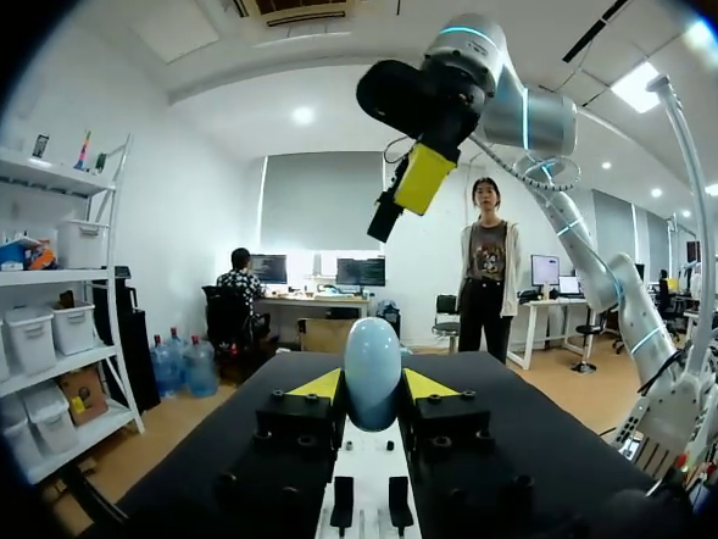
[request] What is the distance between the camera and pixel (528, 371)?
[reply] 199.8 centimetres
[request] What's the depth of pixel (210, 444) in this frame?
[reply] 27.9 centimetres
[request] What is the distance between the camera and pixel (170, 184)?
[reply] 178.8 centimetres
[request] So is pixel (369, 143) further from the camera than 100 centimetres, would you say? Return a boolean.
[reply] true
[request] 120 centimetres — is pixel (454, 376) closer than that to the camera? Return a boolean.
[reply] true
